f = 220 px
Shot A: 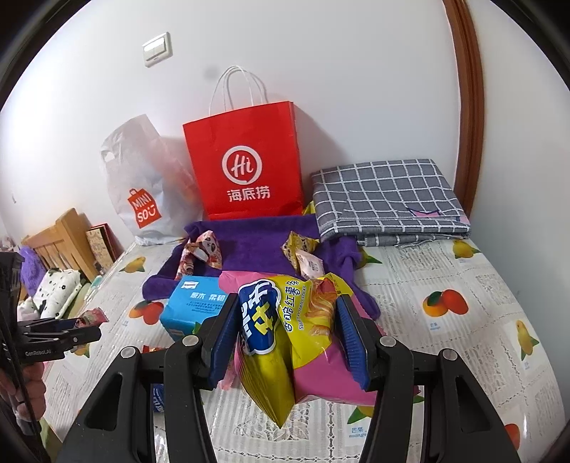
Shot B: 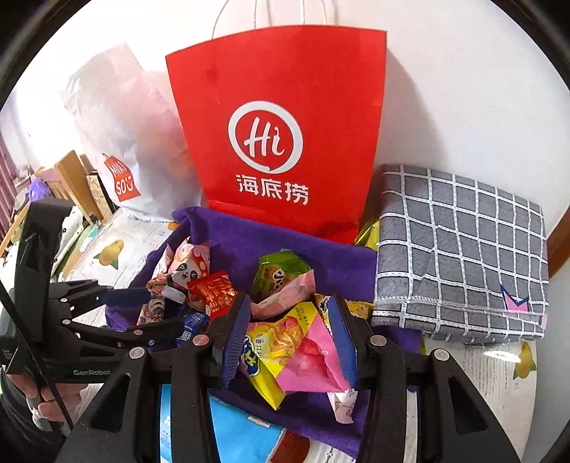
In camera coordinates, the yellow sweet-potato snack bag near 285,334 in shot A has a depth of 10 cm.
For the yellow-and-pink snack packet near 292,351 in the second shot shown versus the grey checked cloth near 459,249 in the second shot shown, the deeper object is the grey checked cloth.
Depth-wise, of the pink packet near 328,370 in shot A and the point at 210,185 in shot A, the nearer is the pink packet near 328,370 in shot A.
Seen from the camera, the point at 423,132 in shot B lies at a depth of 24 cm.
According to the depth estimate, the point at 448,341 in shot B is 20 cm from the camera.
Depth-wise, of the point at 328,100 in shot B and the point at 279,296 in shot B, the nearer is the point at 328,100 in shot B.
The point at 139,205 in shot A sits 45 cm from the camera.
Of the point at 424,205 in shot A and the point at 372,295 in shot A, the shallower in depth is the point at 372,295 in shot A.
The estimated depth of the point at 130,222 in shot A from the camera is 47 cm.
